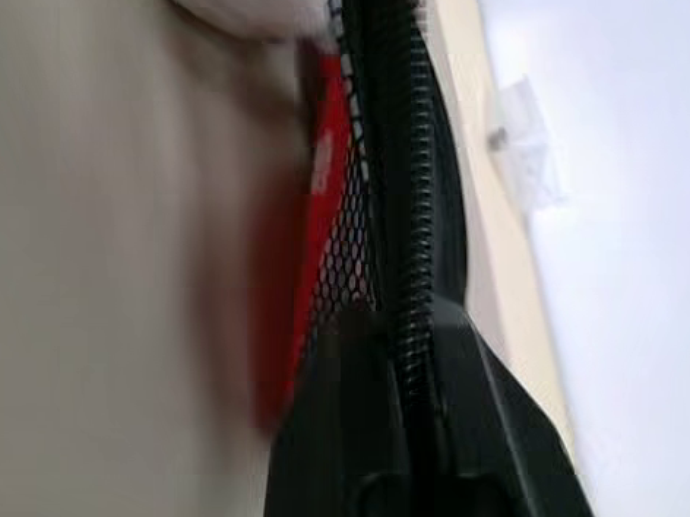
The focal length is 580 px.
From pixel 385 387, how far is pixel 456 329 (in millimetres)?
13

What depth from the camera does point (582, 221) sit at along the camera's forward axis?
0.56 m

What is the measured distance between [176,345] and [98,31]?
0.273 feet

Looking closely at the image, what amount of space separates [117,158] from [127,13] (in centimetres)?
4.6

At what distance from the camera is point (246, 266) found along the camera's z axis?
0.18 m

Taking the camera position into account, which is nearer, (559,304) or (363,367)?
(363,367)

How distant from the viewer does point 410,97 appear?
6.6 centimetres

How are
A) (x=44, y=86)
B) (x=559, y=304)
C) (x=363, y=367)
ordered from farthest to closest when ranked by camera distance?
(x=559, y=304)
(x=44, y=86)
(x=363, y=367)

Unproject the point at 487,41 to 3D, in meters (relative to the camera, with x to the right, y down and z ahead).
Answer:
(0.160, -0.243, 0.644)

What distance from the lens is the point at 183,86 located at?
0.564 feet

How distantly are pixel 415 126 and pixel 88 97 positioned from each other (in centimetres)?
10.3

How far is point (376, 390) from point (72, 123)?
0.345 feet

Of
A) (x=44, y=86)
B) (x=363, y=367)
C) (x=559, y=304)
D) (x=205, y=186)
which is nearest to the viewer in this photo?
(x=363, y=367)

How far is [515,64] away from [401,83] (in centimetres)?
62.2

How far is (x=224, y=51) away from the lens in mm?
194

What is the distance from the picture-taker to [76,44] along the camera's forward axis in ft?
0.45

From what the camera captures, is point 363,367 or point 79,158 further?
point 79,158

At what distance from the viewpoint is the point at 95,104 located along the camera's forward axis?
5.49 inches

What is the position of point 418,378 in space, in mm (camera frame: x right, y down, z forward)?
(9, 14, 68)

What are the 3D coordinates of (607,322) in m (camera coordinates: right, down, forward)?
(0.251, 0.061, 0.547)

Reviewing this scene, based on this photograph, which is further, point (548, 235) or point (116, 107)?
point (548, 235)

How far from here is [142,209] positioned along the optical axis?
0.14 meters

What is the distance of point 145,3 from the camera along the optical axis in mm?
165
